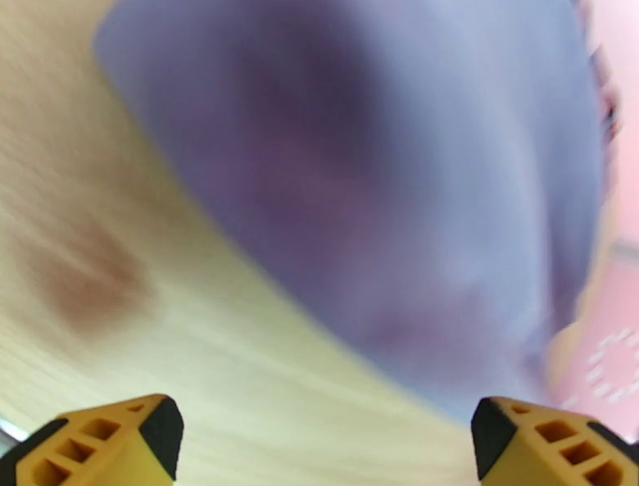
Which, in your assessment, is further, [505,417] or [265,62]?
[265,62]

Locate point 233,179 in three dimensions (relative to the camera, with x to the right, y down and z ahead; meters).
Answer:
(-0.033, -0.024, 0.127)

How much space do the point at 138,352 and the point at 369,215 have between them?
0.399 feet

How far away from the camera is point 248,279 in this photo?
0.139 m

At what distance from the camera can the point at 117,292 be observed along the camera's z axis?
11.2cm

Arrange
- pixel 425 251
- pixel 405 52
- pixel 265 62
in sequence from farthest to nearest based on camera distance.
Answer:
pixel 425 251
pixel 405 52
pixel 265 62

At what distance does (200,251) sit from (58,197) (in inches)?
2.39

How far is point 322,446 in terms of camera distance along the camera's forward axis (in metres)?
0.188

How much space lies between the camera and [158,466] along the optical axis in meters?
0.072

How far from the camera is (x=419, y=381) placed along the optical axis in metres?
0.221

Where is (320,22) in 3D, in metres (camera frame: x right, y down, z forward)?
(0.000, -0.097, 0.128)

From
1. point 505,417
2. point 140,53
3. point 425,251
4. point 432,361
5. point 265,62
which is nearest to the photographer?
point 505,417

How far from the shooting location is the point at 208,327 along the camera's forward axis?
13.4 cm

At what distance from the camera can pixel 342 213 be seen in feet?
0.511

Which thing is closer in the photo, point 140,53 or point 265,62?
point 140,53

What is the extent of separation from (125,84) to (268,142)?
0.202 feet

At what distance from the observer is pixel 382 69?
0.150 meters

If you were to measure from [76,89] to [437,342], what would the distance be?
0.801ft

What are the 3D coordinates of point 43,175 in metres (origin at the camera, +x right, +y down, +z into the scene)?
(-0.097, -0.024, 0.087)

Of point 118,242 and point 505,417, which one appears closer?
point 505,417

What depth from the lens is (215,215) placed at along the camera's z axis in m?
0.127

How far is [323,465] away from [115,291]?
6.81 inches

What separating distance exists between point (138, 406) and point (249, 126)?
0.342 feet
